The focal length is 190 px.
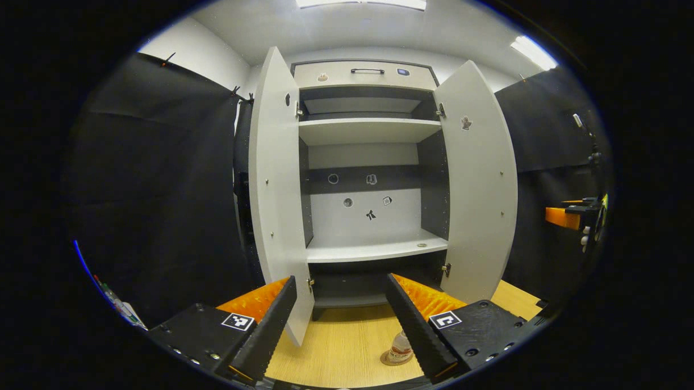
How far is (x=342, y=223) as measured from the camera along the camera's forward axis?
29.13 inches

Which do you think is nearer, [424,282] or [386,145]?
[424,282]

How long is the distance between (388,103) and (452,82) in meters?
0.300

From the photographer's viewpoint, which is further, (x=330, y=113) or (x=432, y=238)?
(x=330, y=113)

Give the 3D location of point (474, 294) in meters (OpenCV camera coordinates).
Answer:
(0.342, 0.295, 0.320)

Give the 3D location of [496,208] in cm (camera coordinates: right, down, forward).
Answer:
(33.5, 3.1, 30.4)

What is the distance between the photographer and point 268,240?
0.251 meters

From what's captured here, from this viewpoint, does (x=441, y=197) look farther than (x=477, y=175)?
Yes

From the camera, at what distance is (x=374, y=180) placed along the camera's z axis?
0.745 metres

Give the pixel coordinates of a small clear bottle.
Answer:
[400,347]

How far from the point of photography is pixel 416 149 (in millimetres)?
756

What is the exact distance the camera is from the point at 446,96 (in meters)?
0.431

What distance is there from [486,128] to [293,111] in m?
0.490

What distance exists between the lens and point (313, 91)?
19.87 inches

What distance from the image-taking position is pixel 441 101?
0.467 meters

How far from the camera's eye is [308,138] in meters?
0.623

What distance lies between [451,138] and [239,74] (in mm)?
2022

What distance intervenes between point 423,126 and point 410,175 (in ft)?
0.920

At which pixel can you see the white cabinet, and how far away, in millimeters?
(370, 249), 549 millimeters
